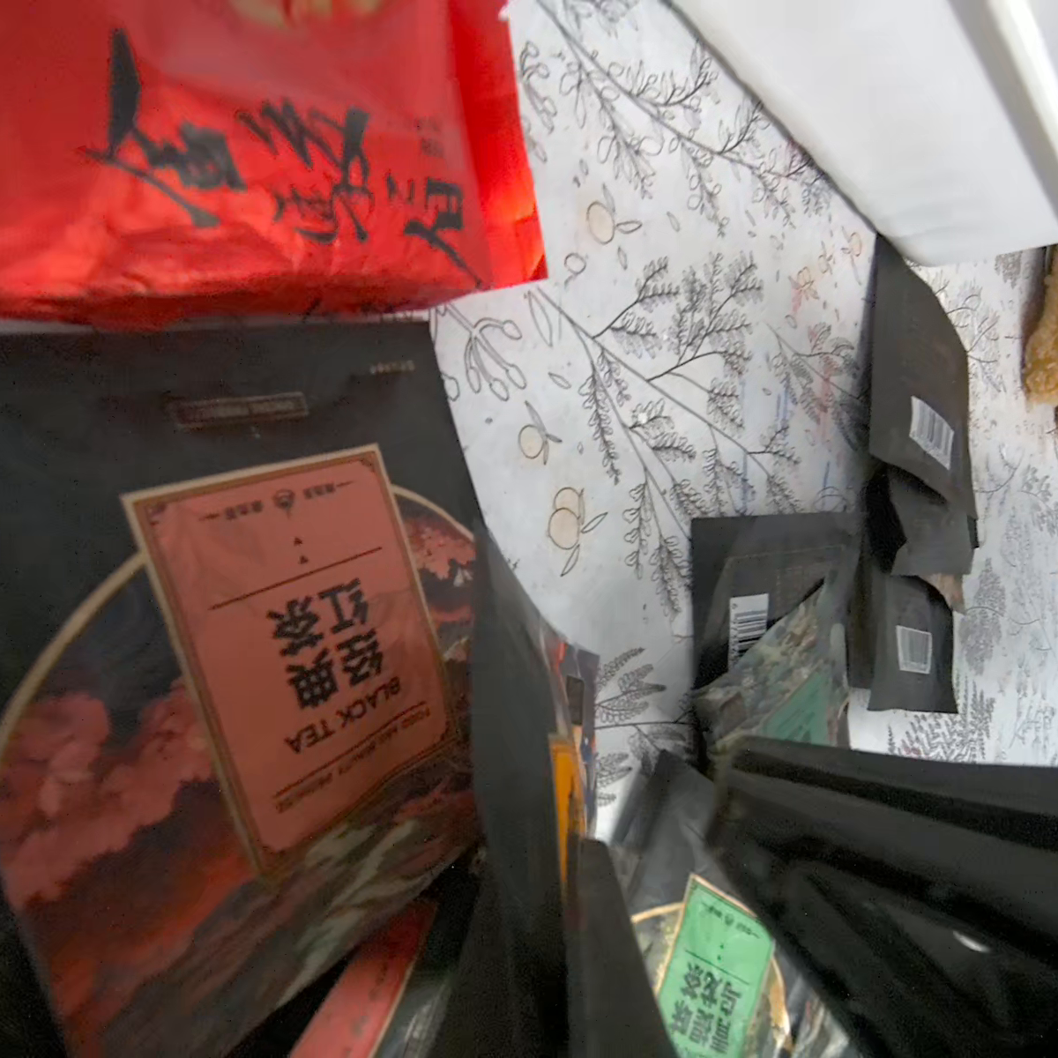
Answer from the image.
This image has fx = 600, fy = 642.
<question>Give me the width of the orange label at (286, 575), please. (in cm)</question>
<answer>3.5 centimetres</answer>
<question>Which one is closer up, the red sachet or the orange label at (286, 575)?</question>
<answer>the red sachet</answer>
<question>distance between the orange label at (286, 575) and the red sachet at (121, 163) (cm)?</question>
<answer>4.9 centimetres</answer>
